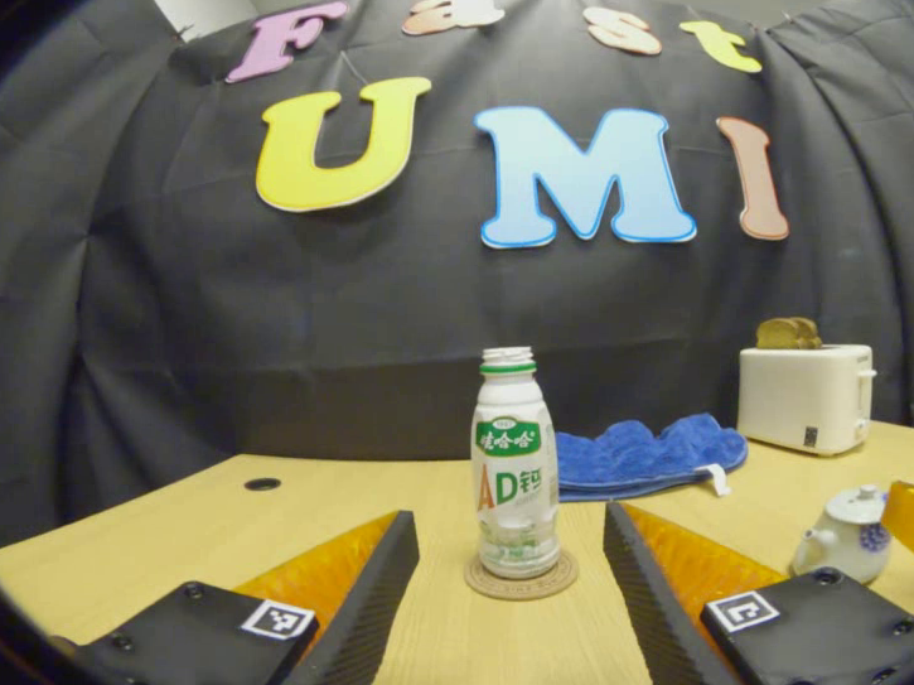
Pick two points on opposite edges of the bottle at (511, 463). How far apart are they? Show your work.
Physical size ≈ 5.4 cm
Edge pixels: (473, 465), (558, 462)
Size in pixels = sqrt((558 - 473)^2 + (465 - 462)^2) = 85 px
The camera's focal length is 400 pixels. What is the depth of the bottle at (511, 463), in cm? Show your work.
Distance = focal length * physical size / size in pixels = 400 * 5.4 / 85 = 25.4 cm
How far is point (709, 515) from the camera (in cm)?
33.3
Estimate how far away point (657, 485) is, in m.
0.40
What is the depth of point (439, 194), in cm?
56.1
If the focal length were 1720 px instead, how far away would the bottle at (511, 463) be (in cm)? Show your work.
Distance = focal length * physical size / size in pixels = 1720 * 5.4 / 85 = 109.3 cm
